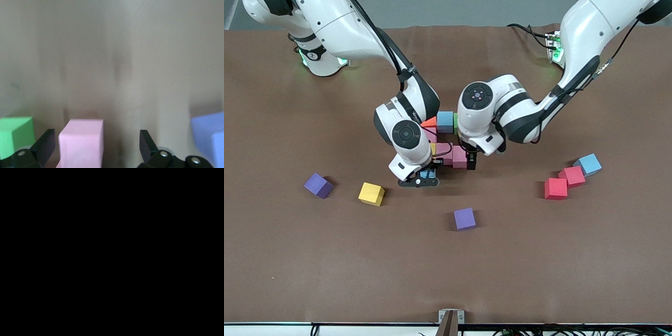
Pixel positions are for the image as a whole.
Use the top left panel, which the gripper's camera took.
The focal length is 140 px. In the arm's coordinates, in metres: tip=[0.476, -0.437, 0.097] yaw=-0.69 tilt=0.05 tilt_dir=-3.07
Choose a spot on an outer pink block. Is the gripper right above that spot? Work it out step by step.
Outer pink block: at (81, 141)
Going straight down, the gripper lands at: (103, 110)
Gap right in the picture ≈ -0.031 m
Gap up in the picture ≈ -0.032 m
Picture right, in the arm's axes = (cos(yaw), sin(yaw)) = (cos(-0.69), sin(-0.69)) = (0.771, -0.637)
Picture up, in the arm's axes = (-sin(yaw), cos(yaw)) = (0.637, 0.771)
Move = gap right · picture right + gap up · picture up = -0.031 · (0.771, -0.637) + (-0.032) · (0.637, 0.771) = (-0.044, -0.005) m
Target = tip + move = (0.476, -0.437) + (-0.044, -0.005) = (0.432, -0.442) m
Length of the move = √((-0.044)² + (-0.005)²) = 0.044 m
Lined up (within 0.02 m)? 0.044 ≥ 0.02, so no
